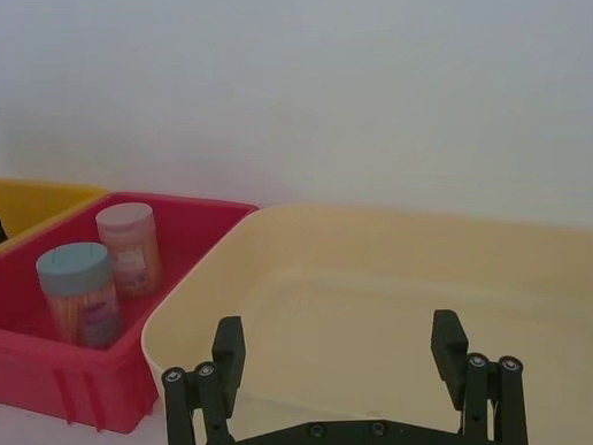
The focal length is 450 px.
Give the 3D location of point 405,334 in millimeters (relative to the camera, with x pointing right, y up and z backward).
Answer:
(93, -96, -383)

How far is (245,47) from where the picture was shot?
420mm

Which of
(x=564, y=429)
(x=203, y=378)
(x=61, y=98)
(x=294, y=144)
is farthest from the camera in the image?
(x=61, y=98)

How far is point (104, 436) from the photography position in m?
0.306

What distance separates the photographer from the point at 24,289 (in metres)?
0.402

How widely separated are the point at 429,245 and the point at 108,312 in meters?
0.284

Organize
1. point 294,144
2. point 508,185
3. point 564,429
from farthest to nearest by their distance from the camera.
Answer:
point 294,144 → point 508,185 → point 564,429

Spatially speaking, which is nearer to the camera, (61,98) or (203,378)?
(203,378)

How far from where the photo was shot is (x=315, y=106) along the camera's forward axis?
0.420 metres

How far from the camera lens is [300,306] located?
16.63 inches

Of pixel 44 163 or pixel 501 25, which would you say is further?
pixel 44 163

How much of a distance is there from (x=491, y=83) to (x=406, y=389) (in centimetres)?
24.8

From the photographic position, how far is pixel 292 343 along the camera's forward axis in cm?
38.1

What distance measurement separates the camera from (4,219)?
0.571m

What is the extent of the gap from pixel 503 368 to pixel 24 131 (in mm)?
578

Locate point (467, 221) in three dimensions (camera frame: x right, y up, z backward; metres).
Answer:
(0.155, 0.001, -0.402)

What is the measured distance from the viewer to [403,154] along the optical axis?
407 millimetres

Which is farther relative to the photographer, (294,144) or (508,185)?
(294,144)

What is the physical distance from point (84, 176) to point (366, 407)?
41.8 centimetres

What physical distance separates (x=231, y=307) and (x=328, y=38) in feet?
0.807

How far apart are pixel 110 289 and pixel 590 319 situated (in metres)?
0.393

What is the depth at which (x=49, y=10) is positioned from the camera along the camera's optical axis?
0.469 metres

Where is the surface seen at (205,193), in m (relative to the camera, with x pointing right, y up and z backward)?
(-0.099, 0.031, -0.498)
